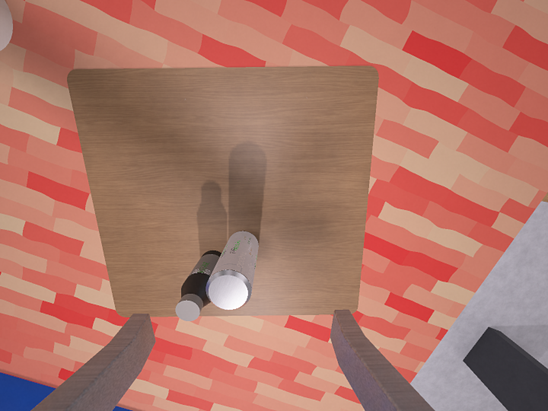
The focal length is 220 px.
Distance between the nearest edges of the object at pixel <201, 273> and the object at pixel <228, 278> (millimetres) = 13 millimeters
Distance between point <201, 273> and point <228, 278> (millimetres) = 83 millimeters
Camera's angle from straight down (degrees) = 14 deg
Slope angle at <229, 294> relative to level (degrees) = 0 deg
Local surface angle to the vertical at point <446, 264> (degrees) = 90 deg
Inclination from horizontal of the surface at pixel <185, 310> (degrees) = 0 deg
